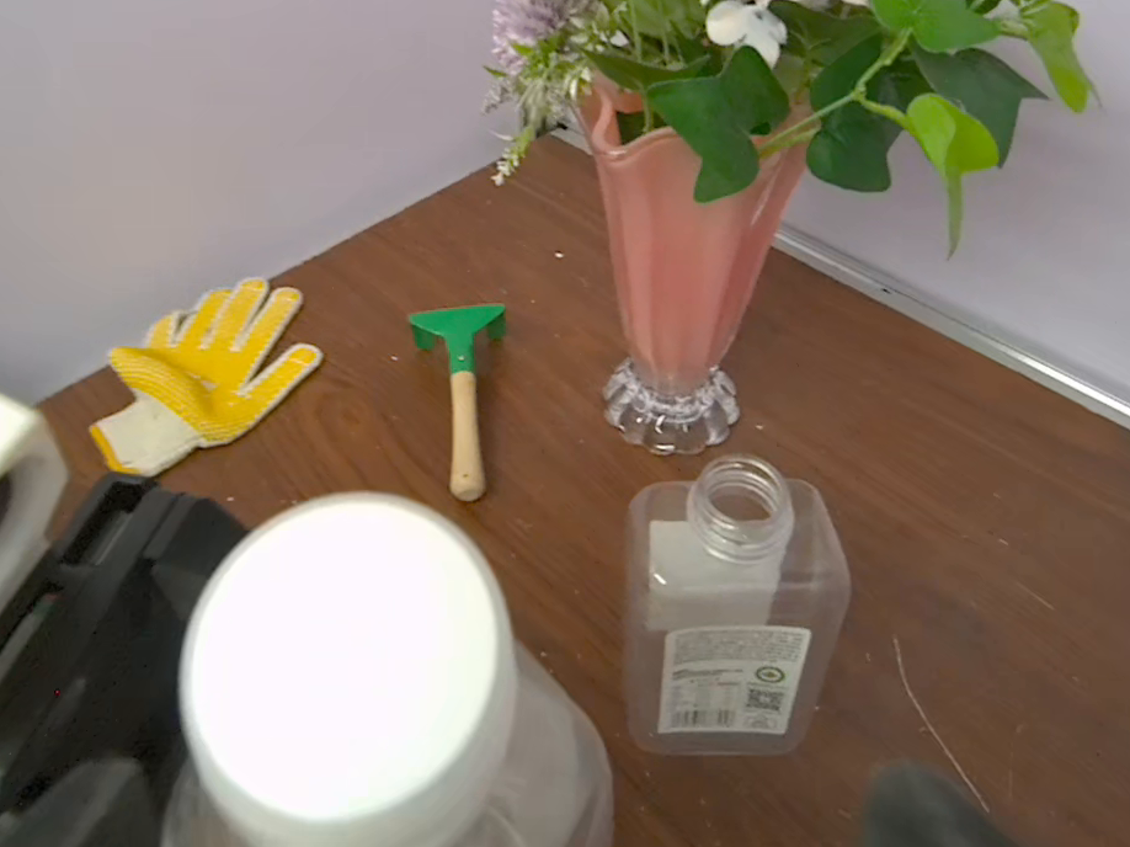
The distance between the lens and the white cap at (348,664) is 0.09 metres.
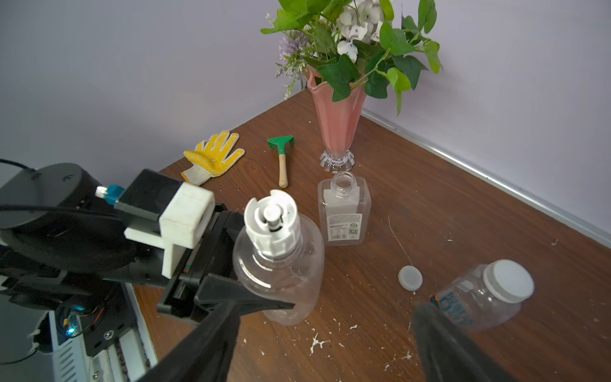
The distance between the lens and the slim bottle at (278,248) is 0.14 metres.
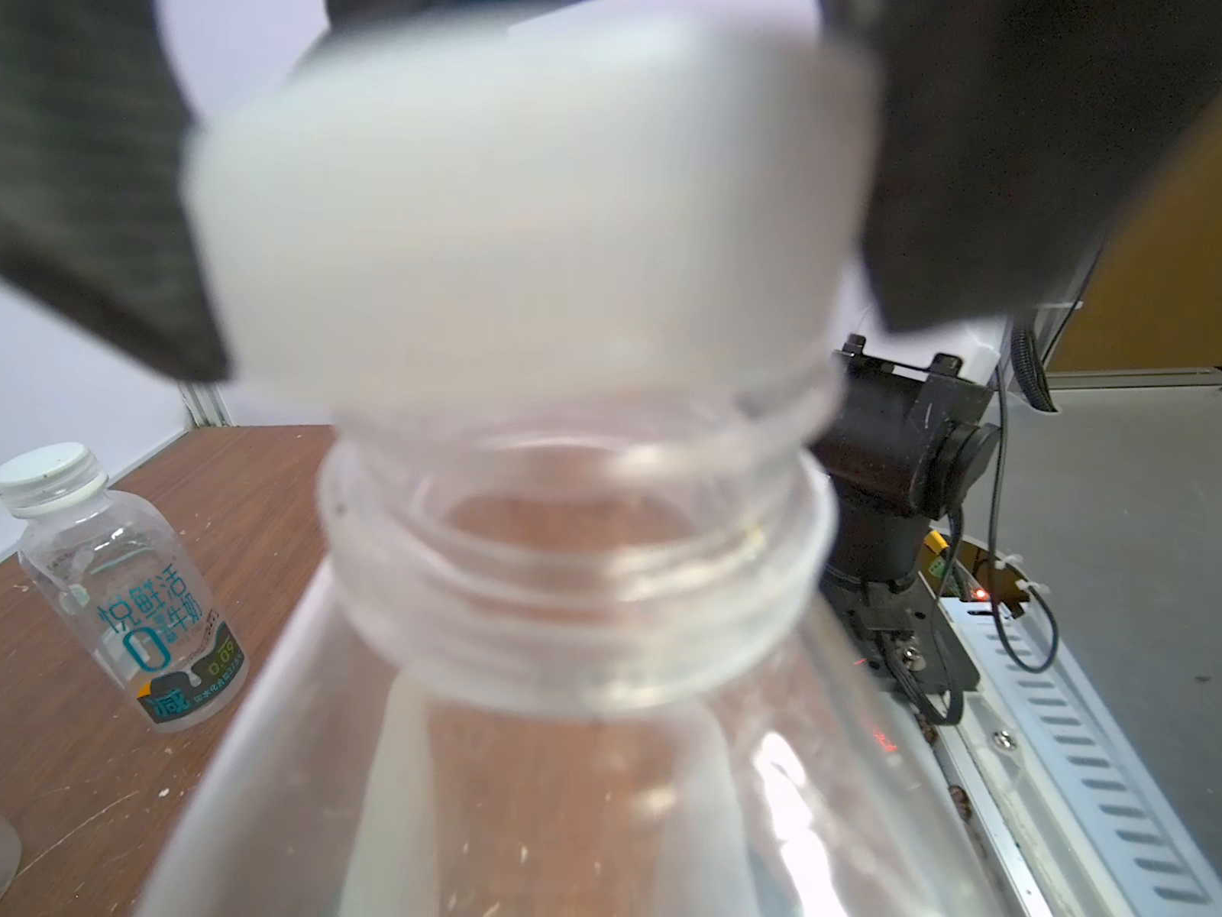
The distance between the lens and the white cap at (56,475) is 0.23 metres.
